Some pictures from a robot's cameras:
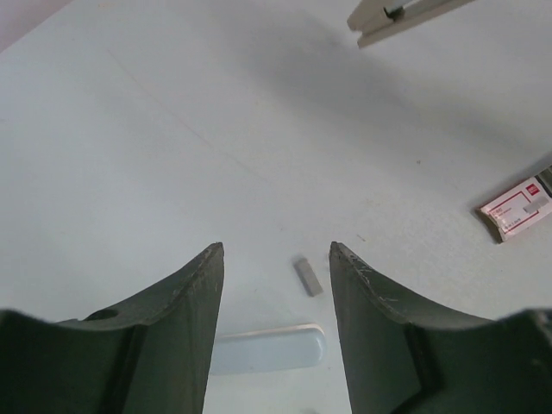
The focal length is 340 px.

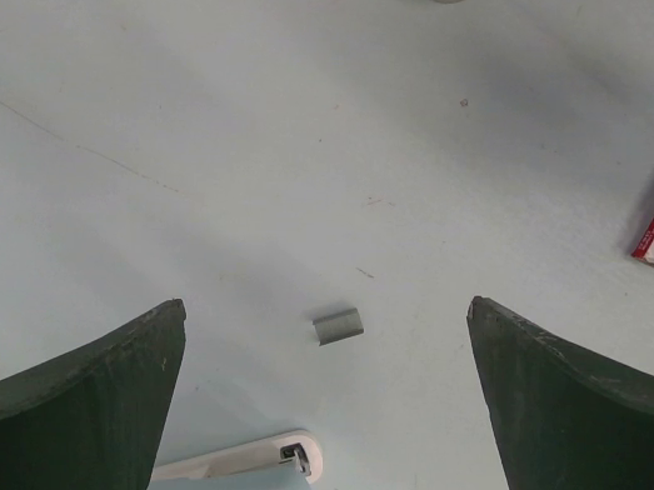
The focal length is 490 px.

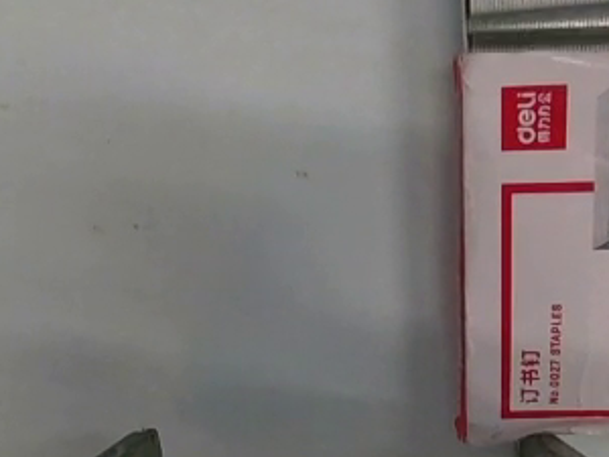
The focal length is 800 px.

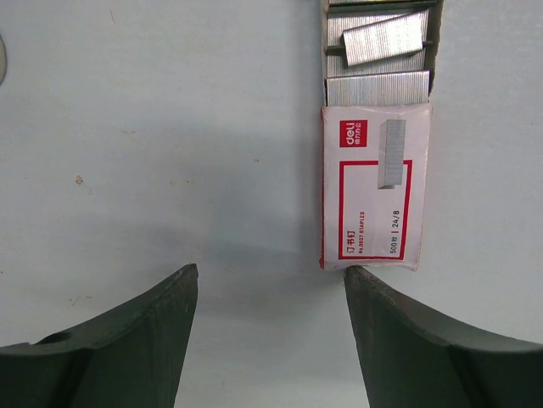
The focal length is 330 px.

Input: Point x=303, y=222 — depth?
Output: That's 5.8 inches.
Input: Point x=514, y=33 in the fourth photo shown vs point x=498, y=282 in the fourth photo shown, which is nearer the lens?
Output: Point x=514, y=33 in the fourth photo shown, by the look of it.
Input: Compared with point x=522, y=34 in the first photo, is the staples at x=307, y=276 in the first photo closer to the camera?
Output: yes
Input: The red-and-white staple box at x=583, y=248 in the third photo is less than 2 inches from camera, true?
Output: no
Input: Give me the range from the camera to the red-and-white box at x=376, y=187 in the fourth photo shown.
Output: I'd estimate 4.9 inches.
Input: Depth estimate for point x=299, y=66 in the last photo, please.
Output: 4.9 inches or so.
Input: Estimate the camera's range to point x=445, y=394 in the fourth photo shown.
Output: It's roughly 2.6 inches from the lens.
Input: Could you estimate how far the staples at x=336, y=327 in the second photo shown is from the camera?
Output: I'd say 10.7 inches.
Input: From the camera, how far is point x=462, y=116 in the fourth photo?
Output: I'd estimate 4.8 inches.
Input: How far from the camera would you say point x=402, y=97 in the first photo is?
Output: I'd estimate 14.8 inches.
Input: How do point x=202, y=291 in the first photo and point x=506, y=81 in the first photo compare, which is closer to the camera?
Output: Point x=202, y=291 in the first photo, by the look of it.
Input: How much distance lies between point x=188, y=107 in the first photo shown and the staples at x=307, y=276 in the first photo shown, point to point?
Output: Around 9.0 inches.
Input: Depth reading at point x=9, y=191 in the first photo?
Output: It's about 14.1 inches away.
